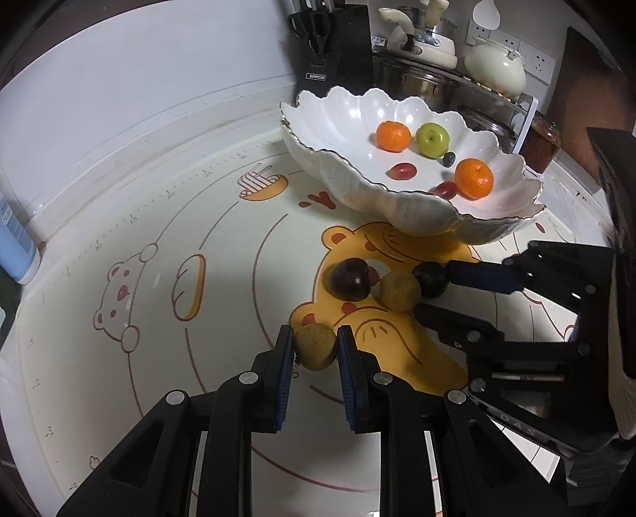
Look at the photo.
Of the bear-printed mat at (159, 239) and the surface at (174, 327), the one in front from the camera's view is the surface at (174, 327).
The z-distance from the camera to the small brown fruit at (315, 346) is 0.108 m.
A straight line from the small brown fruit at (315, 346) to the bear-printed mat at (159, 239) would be 0.170 m long.
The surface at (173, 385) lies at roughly 0.118 m from the camera.
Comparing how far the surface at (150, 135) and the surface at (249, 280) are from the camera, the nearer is the surface at (249, 280).
